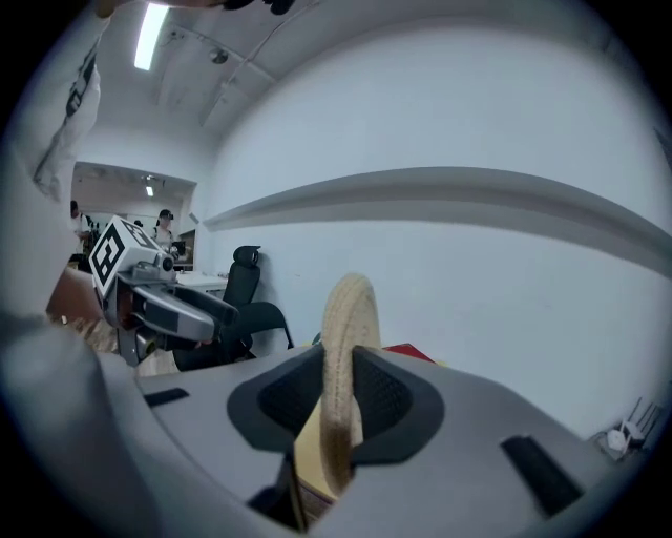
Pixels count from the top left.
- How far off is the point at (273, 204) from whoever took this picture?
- Looks like 44.2 inches.
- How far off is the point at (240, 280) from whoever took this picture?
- Looks like 43.1 inches.
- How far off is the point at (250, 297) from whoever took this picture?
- Looks like 39.4 inches.
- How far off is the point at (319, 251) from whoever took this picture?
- Looks like 36.2 inches.
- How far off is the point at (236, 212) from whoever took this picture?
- Looks like 57.0 inches.
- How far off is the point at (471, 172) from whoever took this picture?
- Looks like 15.9 inches.
